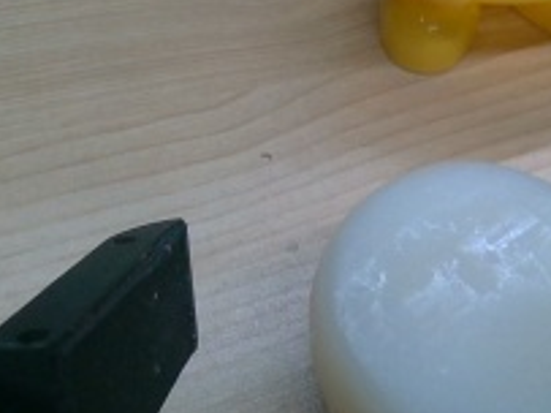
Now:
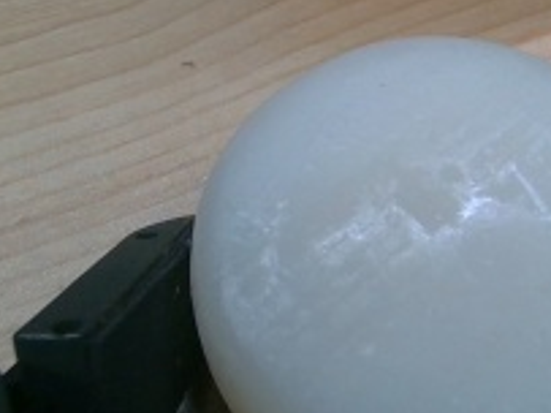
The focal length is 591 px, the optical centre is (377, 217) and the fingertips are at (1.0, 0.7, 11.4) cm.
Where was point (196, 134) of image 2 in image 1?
[275, 211]
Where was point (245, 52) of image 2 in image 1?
[311, 149]
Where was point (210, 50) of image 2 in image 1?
[283, 145]
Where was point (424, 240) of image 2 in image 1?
[476, 301]
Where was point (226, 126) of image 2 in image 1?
[299, 206]
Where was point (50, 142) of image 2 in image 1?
[159, 211]
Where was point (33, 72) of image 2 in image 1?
[143, 154]
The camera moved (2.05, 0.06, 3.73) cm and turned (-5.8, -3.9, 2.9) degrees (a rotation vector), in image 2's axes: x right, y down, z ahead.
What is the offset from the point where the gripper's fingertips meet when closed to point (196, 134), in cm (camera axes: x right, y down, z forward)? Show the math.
In image 1: (275, 211)
Lens distortion: small
Corrected for the turn = (275, 211) rotated by (5.8, 3.9, -2.9) degrees = (314, 155)
Parallax in x = 314 - 196 = 118 px
Pixels from centre = 314 - 377 = -63 px
Depth = (focal length * move right - pixels from centre * move ahead) / parallax = (591 * 2.05 - (-63) * 3.73) / 118 = (1211.55 - (-234.99)) / 118 = 1446.54 / 118 = 12.3 cm
Right of the camera = (x - centre x) * depth / focal length = (196 - 377) * 12.3 / 591 = -3.8 cm
Down from the camera = (y - centre y) * depth / focal length = (134 - 217) * 12.3 / 591 = -1.7 cm
From the fingertips = (right, down, depth) - fingertips = (-3.8, -1.7, 12.3) - (1.0, 0.7, 11.4) = (-4.8, -2.4, 0.9) cm
Between the fingers? no
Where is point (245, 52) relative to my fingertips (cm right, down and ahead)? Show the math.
In image 1: (311, 149)
Lens distortion: small
Corrected for the turn = (311, 149) rotated by (5.8, 3.9, -2.9) degrees = (346, 90)
Parallax in x = 346 - 245 = 101 px
Pixels from centre = 346 - 377 = -31 px
Depth = (focal length * move right - pixels from centre * move ahead) / parallax = (591 * 2.05 - (-31) * 3.73) / 101 = (1211.55 - (-115.63)) / 101 = 1327.18 / 101 = 13.1 cm
Right of the camera = (x - centre x) * depth / focal length = (245 - 377) * 13.1 / 591 = -2.9 cm
Down from the camera = (y - centre y) * depth / focal length = (52 - 217) * 13.1 / 591 = -3.7 cm
From the fingertips = (right, down, depth) - fingertips = (-2.9, -3.7, 13.1) - (1.0, 0.7, 11.4) = (-3.9, -4.4, 1.7) cm
Between the fingers? no
